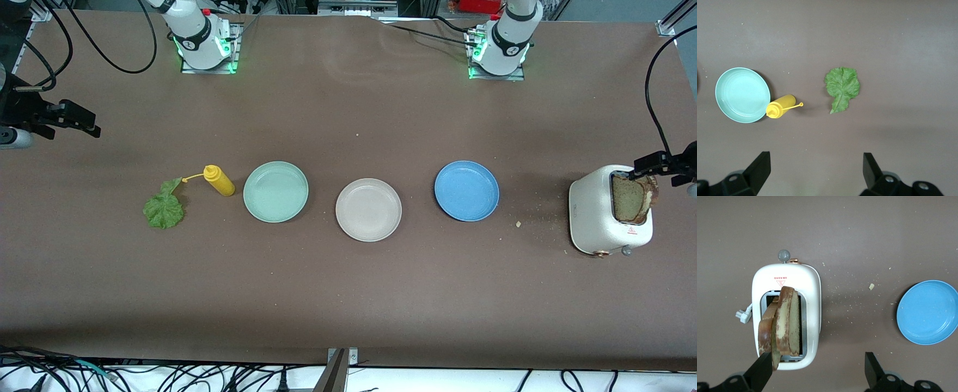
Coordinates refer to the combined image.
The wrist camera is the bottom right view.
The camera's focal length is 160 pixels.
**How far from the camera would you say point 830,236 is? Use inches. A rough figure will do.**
18

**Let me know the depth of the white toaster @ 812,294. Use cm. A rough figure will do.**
31

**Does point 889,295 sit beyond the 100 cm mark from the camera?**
no

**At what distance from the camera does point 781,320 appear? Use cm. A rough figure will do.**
22

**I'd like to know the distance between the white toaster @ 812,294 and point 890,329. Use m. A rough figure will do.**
0.31

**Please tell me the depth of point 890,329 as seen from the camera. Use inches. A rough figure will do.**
19

